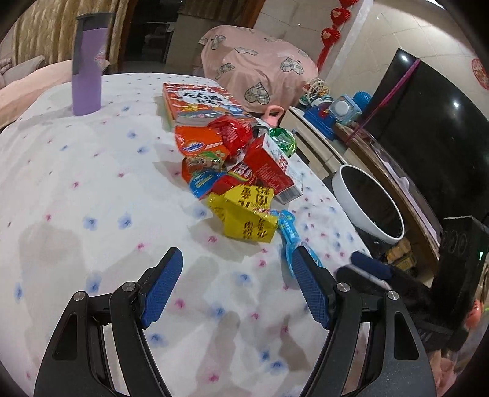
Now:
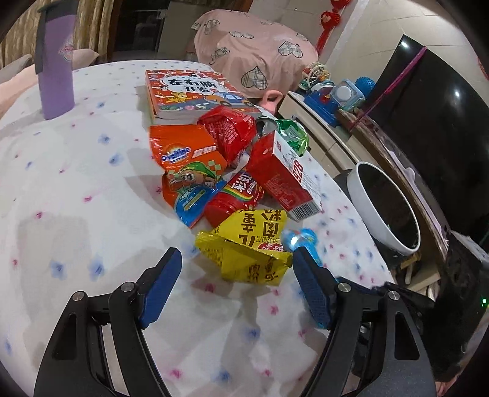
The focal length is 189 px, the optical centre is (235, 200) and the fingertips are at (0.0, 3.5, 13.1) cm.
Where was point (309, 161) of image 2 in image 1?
[298, 162]
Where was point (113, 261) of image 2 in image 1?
[140, 218]
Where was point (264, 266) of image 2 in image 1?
[256, 225]
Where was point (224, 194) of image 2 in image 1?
[227, 176]
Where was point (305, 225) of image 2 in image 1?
[290, 207]
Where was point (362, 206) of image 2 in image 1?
[344, 200]
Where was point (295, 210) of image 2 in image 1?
[281, 194]
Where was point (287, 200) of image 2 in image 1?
[274, 185]
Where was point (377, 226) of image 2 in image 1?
[359, 217]
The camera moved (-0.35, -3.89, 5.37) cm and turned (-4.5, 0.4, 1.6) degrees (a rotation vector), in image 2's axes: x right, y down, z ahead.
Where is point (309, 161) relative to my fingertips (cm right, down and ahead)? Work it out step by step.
Match in image 1: (298, 162)
Lens distortion: small
Without the rotation = (298, 162) rotated by (4.5, -0.4, -1.6) degrees = (296, 145)
Shift in y = 145 - 161 = -16 px
Pixels from centre = 145 - 200 = -55 px
Depth = (focal length * move down - pixels from centre * move ahead) / shift = (189 * (-3.89) - (-55) * 5.37) / (-16) = (-735.21 - (-295.35)) / (-16) = -439.86 / (-16) = 27.5 cm
Right of the camera ~ 11.6 cm
Down from the camera ~ -6.1 cm
From the fingertips = (right, down, depth) - fingertips = (11.6, -6.1, 27.5) - (0.0, 3.5, 13.1) = (11.6, -9.6, 14.4) cm
Between the fingers? no
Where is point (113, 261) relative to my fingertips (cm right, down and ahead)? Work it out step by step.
Match in image 1: (140, 218)
Lens distortion: too large to triangulate
Depth ~ 11.2 cm
Right of the camera ~ -8.9 cm
Down from the camera ~ 4.5 cm
From the fingertips = (right, down, depth) - fingertips = (-8.9, 4.5, 11.2) - (0.0, 3.5, 13.1) = (-8.9, 1.0, -1.9) cm
Between the fingers? no
